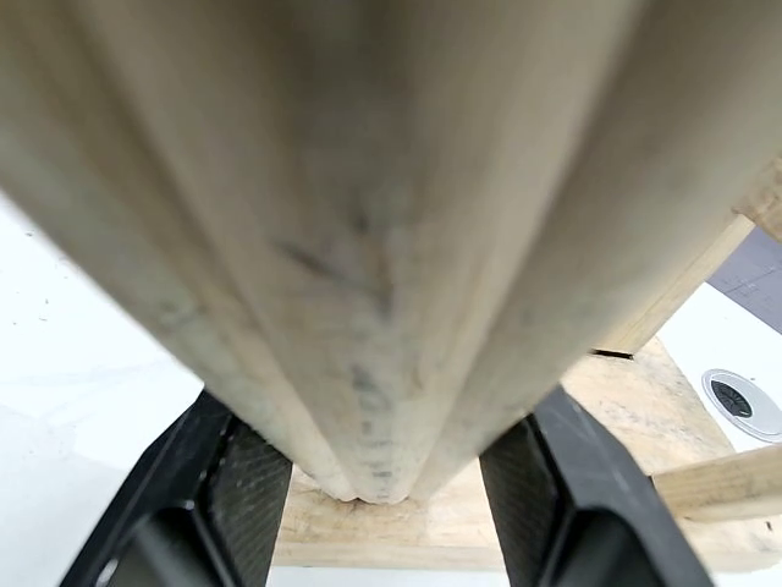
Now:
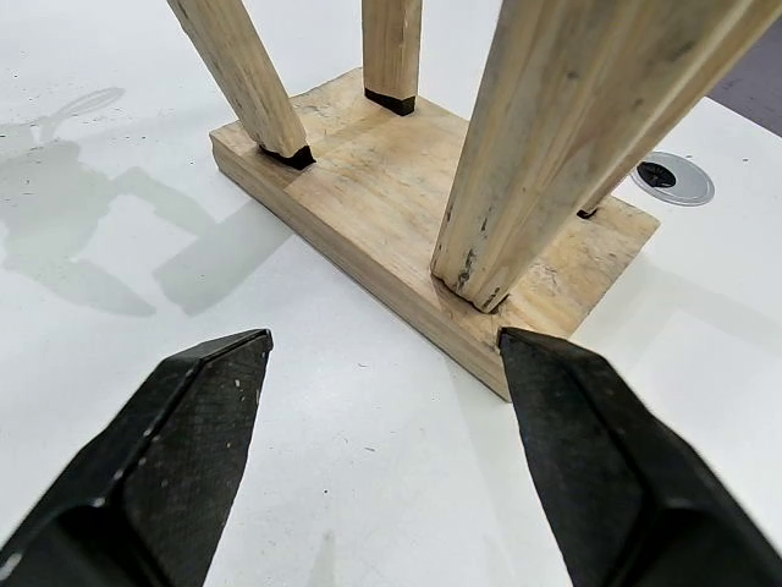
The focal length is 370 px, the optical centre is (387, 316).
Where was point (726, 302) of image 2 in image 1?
out of view
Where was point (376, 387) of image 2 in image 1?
out of view
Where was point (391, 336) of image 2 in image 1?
out of view
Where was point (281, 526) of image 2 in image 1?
out of view
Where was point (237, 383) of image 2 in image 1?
on the gripper
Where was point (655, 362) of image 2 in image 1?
out of view
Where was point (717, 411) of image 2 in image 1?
out of view
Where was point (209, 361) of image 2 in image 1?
on the gripper
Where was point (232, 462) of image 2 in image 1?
on the gripper
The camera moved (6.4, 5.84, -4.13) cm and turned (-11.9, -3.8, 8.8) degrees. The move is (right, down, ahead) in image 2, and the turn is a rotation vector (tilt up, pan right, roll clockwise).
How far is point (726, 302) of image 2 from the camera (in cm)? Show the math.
In image 1: out of view, so can't triangulate
Estimated depth ≈ 21.3 cm
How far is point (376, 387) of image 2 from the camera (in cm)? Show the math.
In image 1: out of view, so can't triangulate
Estimated depth ≈ 17.7 cm
